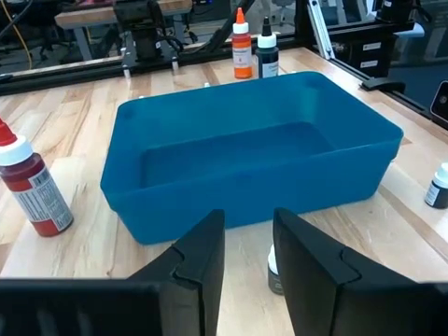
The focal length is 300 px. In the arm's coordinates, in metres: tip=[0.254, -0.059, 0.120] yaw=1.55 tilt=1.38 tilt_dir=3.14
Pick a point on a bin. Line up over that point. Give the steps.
Bin: pixel (248, 160)
Spot straight below the gripper: below the image
Offset right in the image: about 0.010 m
Offset up in the image: about 0.234 m
Image right, in the arm's axes = (cos(yaw), sin(yaw)) = (cos(1.55), sin(1.55)) = (0.021, 1.000)
Image up, in the arm's axes = (-sin(yaw), cos(yaw)) = (-1.000, 0.021)
Move = offset right * image right + offset up * image up = 0.010 * (0.021, 1.000) + 0.234 * (-1.000, 0.021) = (-0.234, 0.015) m
Goal = tip + move = (0.254, -0.059) + (-0.234, 0.015) = (0.020, -0.044) m
Length of the move = sqrt((-0.234)^2 + 0.015^2) = 0.234 m
Lined up to begin with (within 0.02 m)? 0.234 >= 0.02, so no
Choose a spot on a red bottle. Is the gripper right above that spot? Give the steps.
Red bottle: pixel (25, 182)
Spot straight below the gripper: below the image
Offset right in the image: about -0.184 m
Offset up in the image: about 0.129 m
Image right, in the arm's axes = (cos(yaw), sin(yaw)) = (cos(1.55), sin(1.55)) = (0.021, 1.000)
Image up, in the arm's axes = (-sin(yaw), cos(yaw)) = (-1.000, 0.021)
Move = offset right * image right + offset up * image up = -0.184 * (0.021, 1.000) + 0.129 * (-1.000, 0.021) = (-0.133, -0.181) m
Goal = tip + move = (0.254, -0.059) + (-0.133, -0.181) = (0.121, -0.240) m
Length of the move = sqrt((-0.133)^2 + (-0.181)^2) = 0.225 m
Lined up (within 0.02 m)? 0.225 >= 0.02, so no
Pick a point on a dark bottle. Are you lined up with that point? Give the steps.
Dark bottle: pixel (443, 183)
Spot straight below the gripper: below the image
Offset right in the image: about 0.170 m
Offset up in the image: about 0.130 m
Image right, in the arm's axes = (cos(yaw), sin(yaw)) = (cos(1.55), sin(1.55)) = (0.021, 1.000)
Image up, in the arm's axes = (-sin(yaw), cos(yaw)) = (-1.000, 0.021)
Move = offset right * image right + offset up * image up = 0.170 * (0.021, 1.000) + 0.130 * (-1.000, 0.021) = (-0.126, 0.173) m
Goal = tip + move = (0.254, -0.059) + (-0.126, 0.173) = (0.128, 0.114) m
Length of the move = sqrt((-0.126)^2 + 0.173^2) = 0.214 m
Lined up (within 0.02 m)? 0.214 >= 0.02, so no
